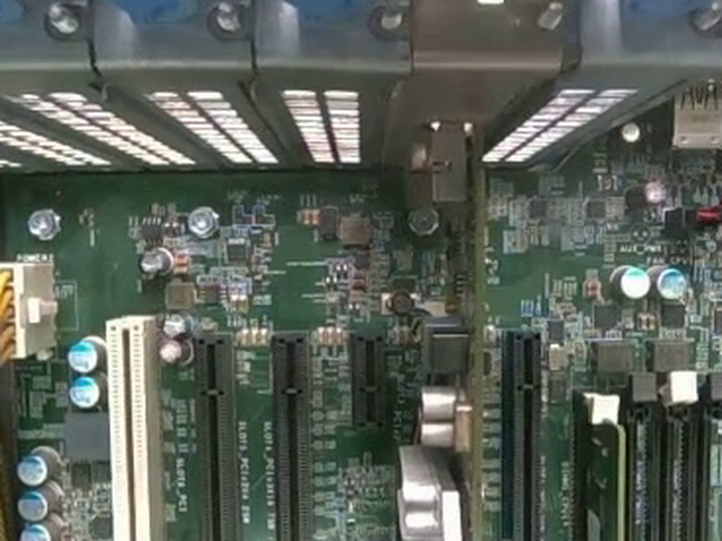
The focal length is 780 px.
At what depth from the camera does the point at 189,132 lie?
0.483 ft

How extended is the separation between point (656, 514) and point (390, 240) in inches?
4.08

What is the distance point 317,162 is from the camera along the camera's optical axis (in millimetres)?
192

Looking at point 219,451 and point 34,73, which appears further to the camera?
point 219,451

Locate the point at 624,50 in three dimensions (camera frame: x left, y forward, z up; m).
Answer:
(-0.034, 0.099, 0.028)

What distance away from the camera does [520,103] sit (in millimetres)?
125

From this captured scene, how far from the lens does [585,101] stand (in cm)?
12.2

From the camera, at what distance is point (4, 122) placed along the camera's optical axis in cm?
13.3

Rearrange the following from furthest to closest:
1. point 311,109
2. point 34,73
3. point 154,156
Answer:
1. point 154,156
2. point 311,109
3. point 34,73

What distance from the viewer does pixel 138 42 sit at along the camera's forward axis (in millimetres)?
99

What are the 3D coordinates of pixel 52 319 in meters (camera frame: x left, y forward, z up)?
(0.080, 0.202, -0.013)

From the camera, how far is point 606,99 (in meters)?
0.120

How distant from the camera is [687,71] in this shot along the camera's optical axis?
0.340ft

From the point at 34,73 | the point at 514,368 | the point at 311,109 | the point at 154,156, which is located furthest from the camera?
the point at 514,368

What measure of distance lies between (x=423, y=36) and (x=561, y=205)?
0.381 ft

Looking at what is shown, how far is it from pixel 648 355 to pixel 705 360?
0.017 m

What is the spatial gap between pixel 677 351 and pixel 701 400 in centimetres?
1.4

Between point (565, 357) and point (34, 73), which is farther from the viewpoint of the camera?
point (565, 357)

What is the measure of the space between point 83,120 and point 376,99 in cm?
5.2

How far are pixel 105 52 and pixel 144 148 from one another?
68mm

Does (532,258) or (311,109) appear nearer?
(311,109)

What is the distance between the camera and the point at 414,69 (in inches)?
4.04

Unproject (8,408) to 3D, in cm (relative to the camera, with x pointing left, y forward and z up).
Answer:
(9.2, 20.4, -3.6)
